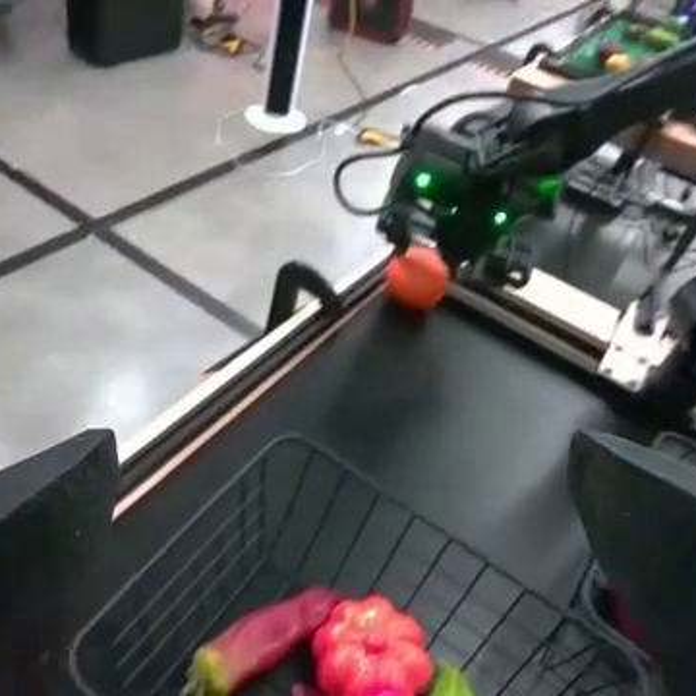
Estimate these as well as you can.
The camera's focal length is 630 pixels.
| jaw tip to the red bell pepper at (370, 644) distance | 14.3 in |
